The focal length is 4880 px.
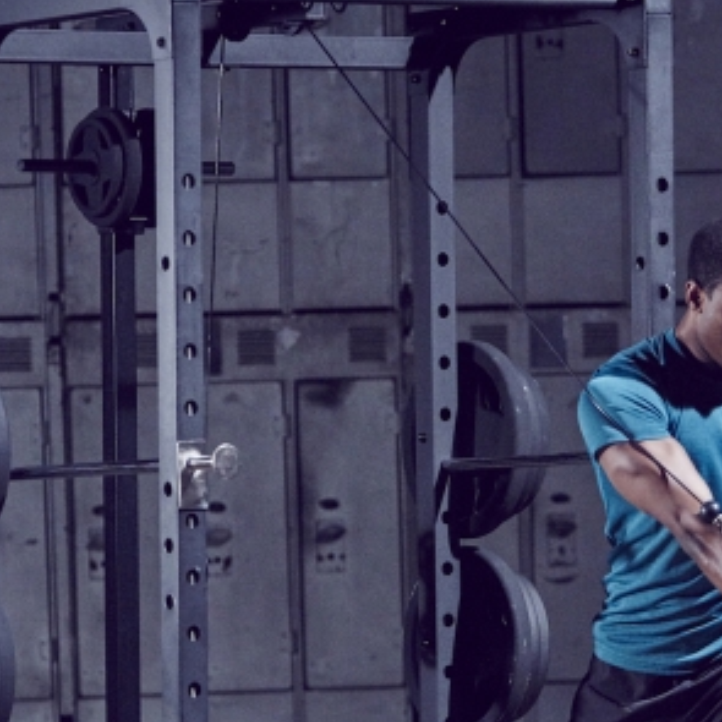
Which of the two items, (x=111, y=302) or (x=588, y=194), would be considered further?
(x=588, y=194)

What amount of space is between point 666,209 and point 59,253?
5259 mm

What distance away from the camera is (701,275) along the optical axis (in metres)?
9.13

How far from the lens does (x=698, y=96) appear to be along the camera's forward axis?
49.9 ft

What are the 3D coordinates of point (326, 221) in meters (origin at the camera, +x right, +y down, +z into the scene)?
(-0.11, -0.43, 15.02)

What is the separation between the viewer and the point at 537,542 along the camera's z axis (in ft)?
50.0

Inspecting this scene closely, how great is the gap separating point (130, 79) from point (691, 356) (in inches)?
68.1

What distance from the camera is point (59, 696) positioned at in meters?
14.8

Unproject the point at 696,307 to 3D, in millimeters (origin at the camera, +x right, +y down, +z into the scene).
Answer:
(630, -101, 9176)

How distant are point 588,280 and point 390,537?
1.01m

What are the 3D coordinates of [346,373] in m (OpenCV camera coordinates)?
(-0.05, 0.04, 15.01)

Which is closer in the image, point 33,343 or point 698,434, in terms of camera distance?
point 698,434

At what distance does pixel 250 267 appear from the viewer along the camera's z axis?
15.0 m

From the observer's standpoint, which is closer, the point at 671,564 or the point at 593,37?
the point at 671,564

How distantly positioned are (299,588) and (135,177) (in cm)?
516

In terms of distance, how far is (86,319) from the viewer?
14.9m

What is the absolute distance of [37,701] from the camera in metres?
14.8

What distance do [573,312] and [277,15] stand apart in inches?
214

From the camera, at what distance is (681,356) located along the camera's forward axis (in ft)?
30.2

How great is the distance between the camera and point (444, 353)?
10262 millimetres

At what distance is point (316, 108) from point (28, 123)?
2.91 ft
